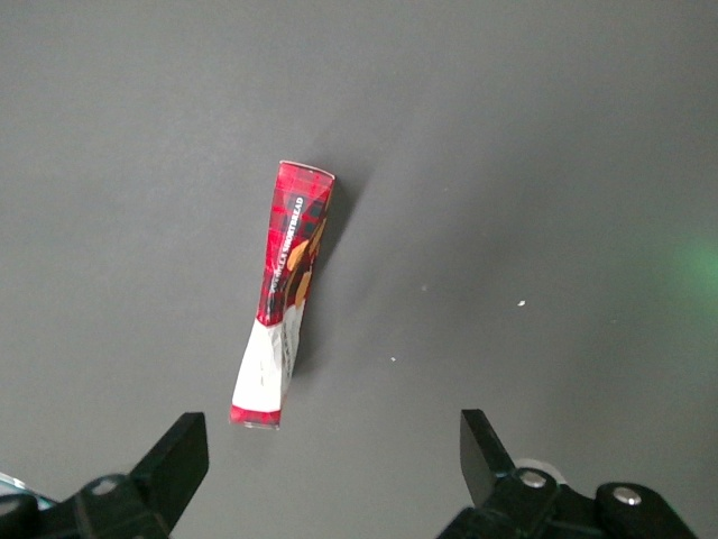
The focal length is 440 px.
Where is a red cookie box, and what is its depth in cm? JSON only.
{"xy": [283, 291], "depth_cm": 33.4}
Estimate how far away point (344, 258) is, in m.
0.44
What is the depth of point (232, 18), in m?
0.38
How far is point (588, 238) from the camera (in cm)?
46.2
